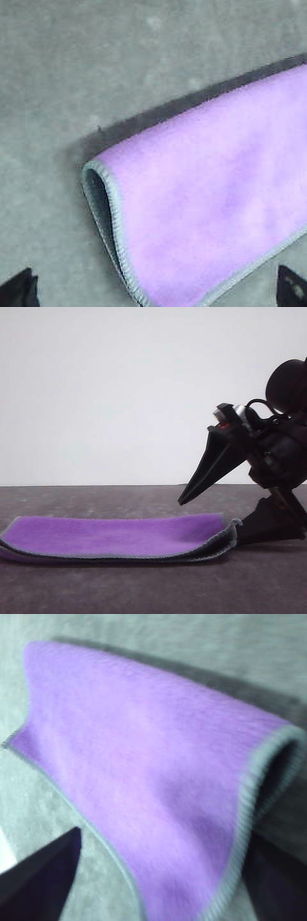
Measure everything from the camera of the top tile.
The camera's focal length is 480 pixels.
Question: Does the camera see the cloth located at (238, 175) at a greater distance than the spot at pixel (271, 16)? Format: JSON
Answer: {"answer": false}

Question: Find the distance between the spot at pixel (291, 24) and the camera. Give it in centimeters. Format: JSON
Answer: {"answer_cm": 35.2}

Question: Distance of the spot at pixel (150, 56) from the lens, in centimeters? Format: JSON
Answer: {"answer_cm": 27.7}

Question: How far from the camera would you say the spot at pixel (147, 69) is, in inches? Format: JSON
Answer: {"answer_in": 10.8}

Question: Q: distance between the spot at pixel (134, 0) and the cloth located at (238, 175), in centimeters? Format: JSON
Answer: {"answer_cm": 11.9}

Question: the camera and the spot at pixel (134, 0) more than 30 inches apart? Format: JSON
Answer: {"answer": false}

